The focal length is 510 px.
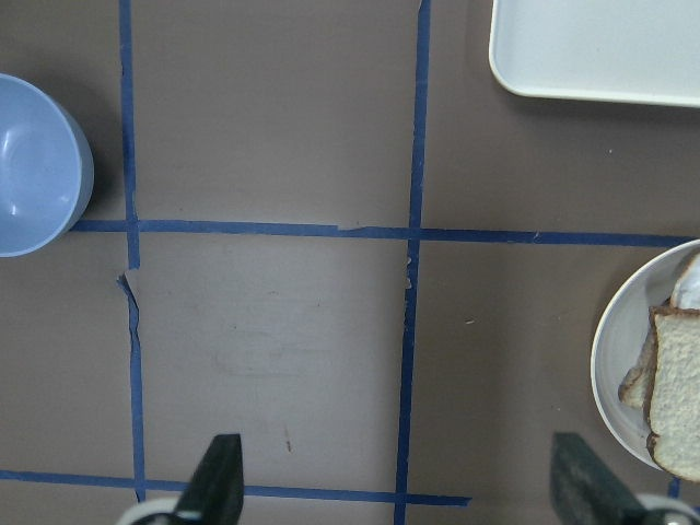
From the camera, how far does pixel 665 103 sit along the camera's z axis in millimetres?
394

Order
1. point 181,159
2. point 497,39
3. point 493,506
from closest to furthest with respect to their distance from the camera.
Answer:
point 497,39
point 181,159
point 493,506

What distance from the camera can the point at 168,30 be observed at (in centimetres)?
40.9

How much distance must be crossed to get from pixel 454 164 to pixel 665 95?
173 mm

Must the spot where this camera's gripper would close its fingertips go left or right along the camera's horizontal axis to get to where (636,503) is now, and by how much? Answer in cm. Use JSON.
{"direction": "right", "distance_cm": 5.0}

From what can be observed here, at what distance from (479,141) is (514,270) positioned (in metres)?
0.111

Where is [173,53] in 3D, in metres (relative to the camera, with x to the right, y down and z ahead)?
(-0.146, -0.172, 0.411)

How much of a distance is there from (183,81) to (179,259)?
0.148 metres

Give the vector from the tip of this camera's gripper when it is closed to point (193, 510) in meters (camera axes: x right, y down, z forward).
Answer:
(-0.047, -0.004, -0.050)

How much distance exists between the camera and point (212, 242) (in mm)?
433

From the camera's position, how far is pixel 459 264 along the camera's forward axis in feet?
1.402

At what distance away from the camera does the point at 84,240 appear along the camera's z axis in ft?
1.435

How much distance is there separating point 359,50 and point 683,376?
364 millimetres

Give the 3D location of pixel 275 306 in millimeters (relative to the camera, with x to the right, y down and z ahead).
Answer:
(-67, 37, 439)

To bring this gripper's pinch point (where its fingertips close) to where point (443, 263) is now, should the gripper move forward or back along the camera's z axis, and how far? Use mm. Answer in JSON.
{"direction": "forward", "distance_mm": 267}

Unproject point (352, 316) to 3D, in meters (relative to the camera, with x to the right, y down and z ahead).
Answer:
(0.000, 0.045, 0.438)

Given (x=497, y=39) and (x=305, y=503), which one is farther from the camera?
(x=305, y=503)

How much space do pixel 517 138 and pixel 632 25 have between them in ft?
0.394

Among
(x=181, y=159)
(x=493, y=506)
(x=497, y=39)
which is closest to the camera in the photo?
(x=497, y=39)

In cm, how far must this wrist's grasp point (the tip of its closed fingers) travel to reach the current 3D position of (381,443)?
31.1

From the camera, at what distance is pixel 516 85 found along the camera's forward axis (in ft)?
1.318

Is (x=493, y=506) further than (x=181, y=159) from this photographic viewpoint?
Yes

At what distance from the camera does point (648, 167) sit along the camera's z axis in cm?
41.0

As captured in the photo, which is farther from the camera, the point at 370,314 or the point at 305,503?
the point at 305,503

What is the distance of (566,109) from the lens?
0.405m

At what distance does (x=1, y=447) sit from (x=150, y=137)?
323mm

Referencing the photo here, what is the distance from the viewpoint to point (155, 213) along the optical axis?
1.415 ft
